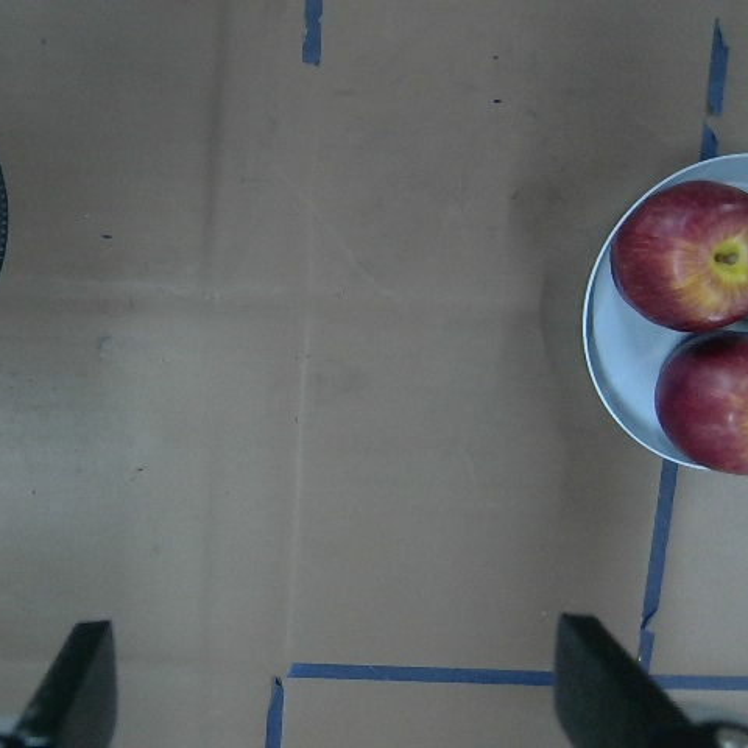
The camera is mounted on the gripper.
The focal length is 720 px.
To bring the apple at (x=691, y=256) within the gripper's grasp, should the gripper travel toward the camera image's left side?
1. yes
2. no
2.
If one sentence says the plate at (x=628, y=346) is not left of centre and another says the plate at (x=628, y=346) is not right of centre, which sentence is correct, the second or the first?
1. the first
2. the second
1.
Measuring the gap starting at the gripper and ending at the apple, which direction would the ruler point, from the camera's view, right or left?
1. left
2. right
2.
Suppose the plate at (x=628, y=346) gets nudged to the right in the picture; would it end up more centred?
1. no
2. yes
1.
